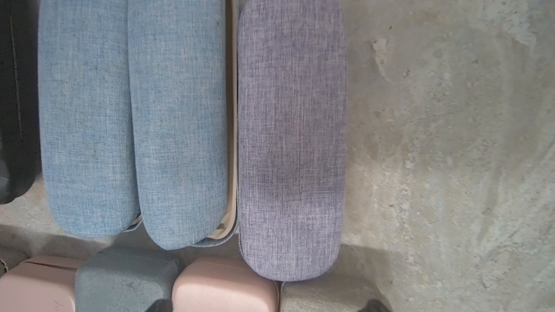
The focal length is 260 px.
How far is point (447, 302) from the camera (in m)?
0.17
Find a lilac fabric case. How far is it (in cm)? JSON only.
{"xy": [291, 24], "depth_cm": 13.6}
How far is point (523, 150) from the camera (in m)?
0.16
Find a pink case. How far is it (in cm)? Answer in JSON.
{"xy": [36, 304], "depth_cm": 18.4}
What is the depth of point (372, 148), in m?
0.17
